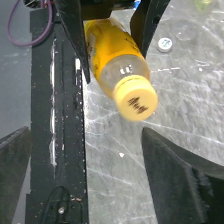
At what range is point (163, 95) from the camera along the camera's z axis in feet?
1.51

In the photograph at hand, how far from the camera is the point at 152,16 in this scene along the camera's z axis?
211mm

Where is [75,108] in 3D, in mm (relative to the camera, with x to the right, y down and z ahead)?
(-80, -9, 465)

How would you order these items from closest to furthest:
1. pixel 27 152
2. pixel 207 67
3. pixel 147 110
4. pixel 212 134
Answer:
1. pixel 27 152
2. pixel 147 110
3. pixel 212 134
4. pixel 207 67

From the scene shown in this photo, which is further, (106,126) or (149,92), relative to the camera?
(106,126)

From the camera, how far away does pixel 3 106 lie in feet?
1.56

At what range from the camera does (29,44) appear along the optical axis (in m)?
0.51

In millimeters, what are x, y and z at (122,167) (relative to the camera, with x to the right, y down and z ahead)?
(20, 109, 431)

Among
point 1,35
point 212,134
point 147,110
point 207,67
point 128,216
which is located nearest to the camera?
point 147,110

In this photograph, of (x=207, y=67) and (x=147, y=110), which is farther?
(x=207, y=67)

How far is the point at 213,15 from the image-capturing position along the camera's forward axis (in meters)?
0.50

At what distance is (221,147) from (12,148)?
1.354 ft

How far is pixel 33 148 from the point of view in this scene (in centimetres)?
44.6

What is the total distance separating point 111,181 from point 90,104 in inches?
6.51

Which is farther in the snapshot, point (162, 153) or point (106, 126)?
point (106, 126)

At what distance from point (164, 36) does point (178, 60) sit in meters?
0.07

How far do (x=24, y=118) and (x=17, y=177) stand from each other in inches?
14.65

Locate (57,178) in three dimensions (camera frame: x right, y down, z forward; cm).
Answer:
(-11.0, 13.3, 43.0)

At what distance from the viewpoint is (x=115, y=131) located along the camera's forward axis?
448mm

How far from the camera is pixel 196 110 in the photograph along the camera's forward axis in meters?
0.45

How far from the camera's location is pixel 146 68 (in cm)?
19.3

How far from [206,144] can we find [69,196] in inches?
11.23

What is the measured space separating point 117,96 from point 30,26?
466mm
